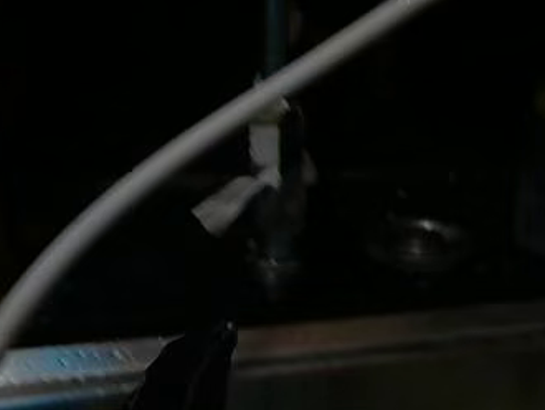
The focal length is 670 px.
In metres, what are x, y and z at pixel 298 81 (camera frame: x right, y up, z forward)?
(0.012, 0.055, 0.303)

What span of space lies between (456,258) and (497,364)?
0.081 meters

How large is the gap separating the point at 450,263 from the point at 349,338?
9.5 centimetres

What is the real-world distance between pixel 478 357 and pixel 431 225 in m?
0.109

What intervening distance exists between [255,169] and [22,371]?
177 mm

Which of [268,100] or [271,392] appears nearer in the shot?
[268,100]

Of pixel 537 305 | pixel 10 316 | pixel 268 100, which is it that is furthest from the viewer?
pixel 537 305

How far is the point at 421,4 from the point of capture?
0.296 meters

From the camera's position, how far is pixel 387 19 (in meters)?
0.297

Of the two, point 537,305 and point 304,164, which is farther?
point 537,305

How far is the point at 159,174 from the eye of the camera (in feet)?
0.959

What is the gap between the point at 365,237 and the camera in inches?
18.85

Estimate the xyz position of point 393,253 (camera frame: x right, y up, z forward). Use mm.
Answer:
(85, -33, 465)

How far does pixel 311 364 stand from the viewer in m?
0.410

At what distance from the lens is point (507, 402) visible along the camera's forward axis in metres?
0.429

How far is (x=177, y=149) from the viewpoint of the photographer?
11.57 inches

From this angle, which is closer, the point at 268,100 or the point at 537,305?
the point at 268,100

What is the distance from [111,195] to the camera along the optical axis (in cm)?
28.8

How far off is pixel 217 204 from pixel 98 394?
130mm

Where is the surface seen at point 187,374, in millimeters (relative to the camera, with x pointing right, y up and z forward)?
(-11, -21, 85)

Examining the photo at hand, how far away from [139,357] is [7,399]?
0.241ft

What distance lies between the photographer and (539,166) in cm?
45.8

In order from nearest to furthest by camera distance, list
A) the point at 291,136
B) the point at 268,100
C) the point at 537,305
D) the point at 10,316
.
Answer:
the point at 10,316 → the point at 268,100 → the point at 291,136 → the point at 537,305
